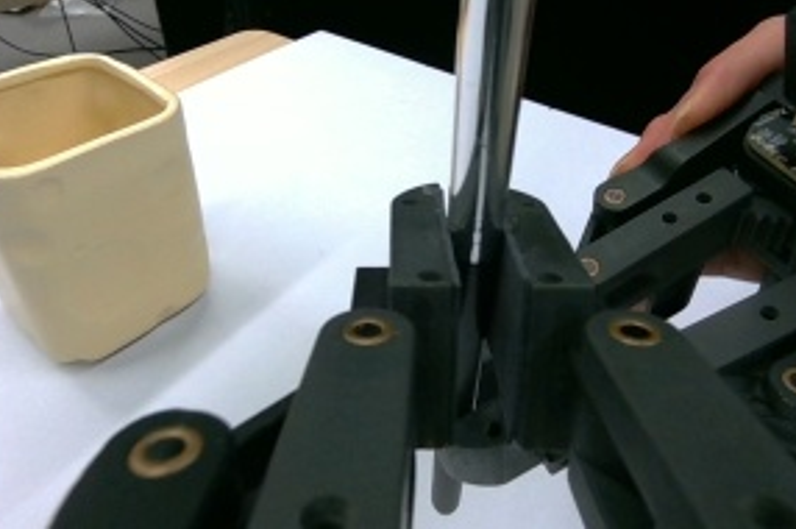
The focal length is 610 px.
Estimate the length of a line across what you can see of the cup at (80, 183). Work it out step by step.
Physical size ≈ 12.8 cm
Edges: (23, 68), (153, 327)
Size in the image = √((153 - 23)² + (327 - 68)²) = 290 px
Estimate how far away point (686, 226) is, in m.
0.133
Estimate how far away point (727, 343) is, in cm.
11.5
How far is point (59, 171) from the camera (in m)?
0.212
